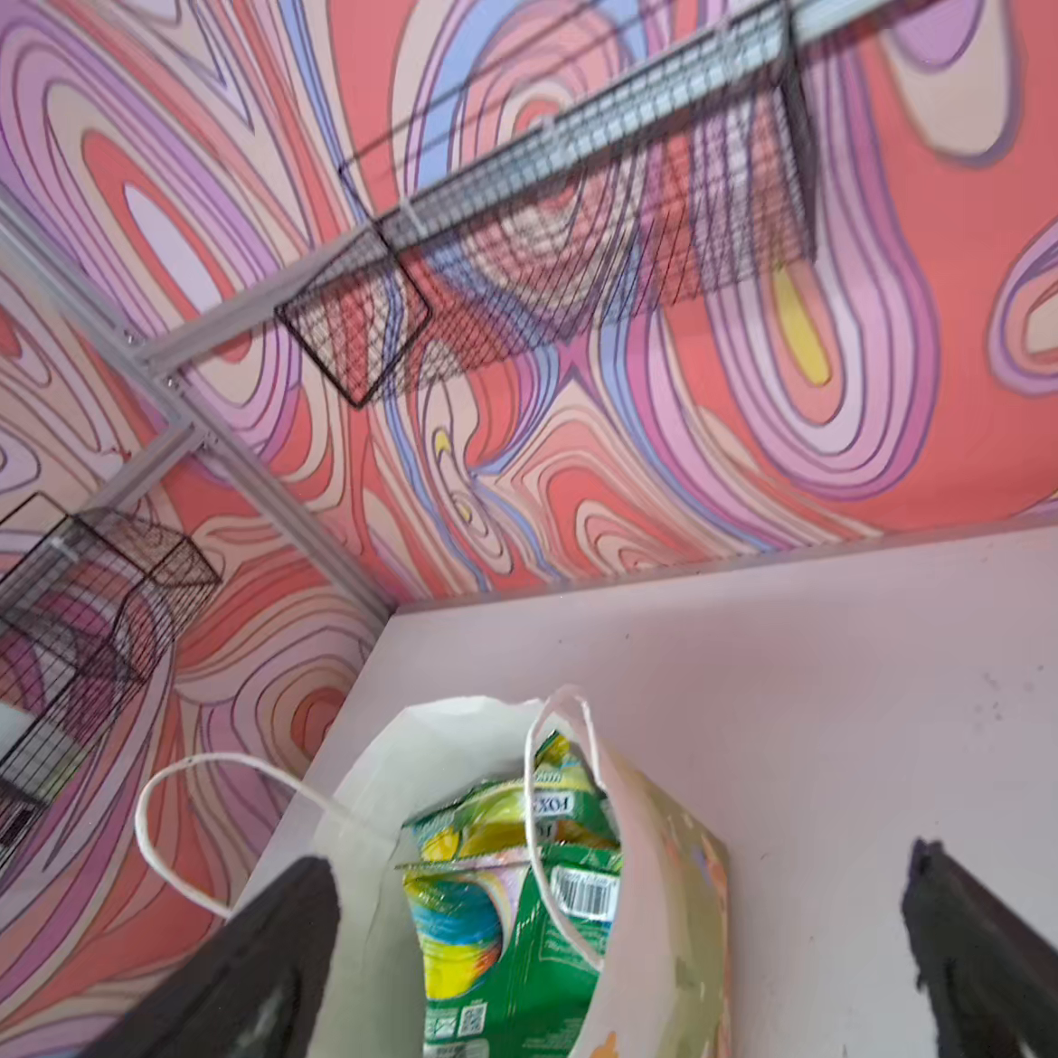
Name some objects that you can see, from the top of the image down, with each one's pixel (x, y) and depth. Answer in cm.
1. black wire basket: [694, 173]; 49.1 cm
2. green snack package: [488, 818]; 36.4 cm

